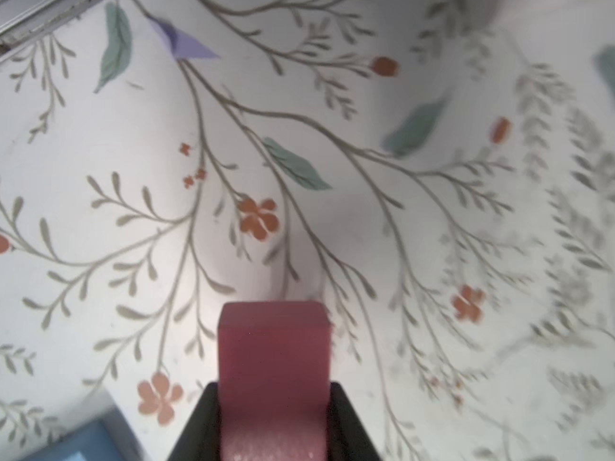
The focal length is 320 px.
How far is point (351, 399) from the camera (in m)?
0.129
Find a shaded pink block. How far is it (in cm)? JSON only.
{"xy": [273, 338], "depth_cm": 7.7}
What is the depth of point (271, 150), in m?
0.117
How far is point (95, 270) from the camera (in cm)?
11.7
